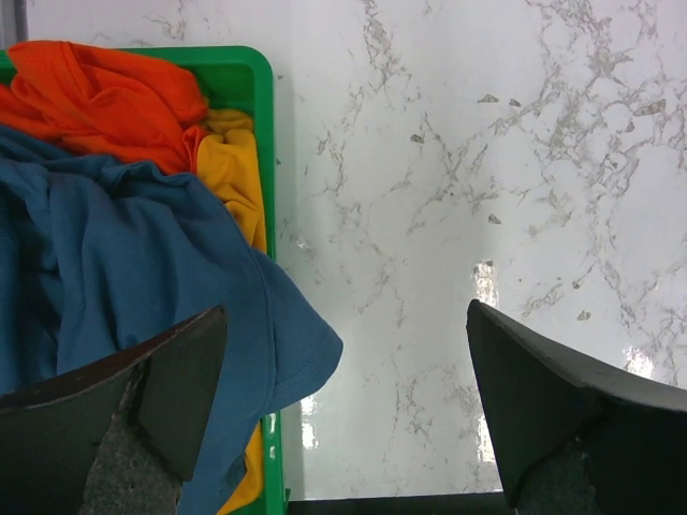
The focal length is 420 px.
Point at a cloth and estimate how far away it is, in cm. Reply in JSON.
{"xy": [134, 107], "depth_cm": 24.0}
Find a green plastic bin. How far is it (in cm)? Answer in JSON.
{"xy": [232, 74], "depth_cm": 26.7}
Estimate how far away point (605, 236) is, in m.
0.33
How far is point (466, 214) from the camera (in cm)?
32.2
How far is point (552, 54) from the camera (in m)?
0.32
